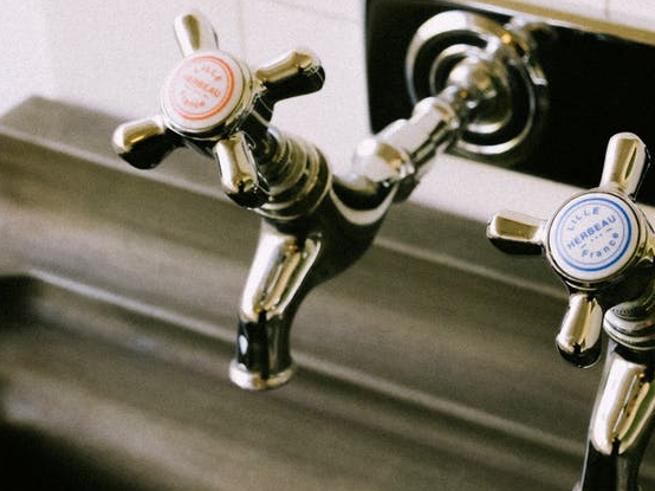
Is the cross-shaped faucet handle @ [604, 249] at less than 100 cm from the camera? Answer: Yep.
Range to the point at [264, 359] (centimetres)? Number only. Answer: 69.1
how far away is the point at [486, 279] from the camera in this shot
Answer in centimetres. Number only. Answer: 79.3
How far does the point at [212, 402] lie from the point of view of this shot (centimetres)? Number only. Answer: 80.0
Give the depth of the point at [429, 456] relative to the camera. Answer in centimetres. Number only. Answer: 77.1
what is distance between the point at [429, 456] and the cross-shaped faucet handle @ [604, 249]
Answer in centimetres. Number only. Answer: 20.6
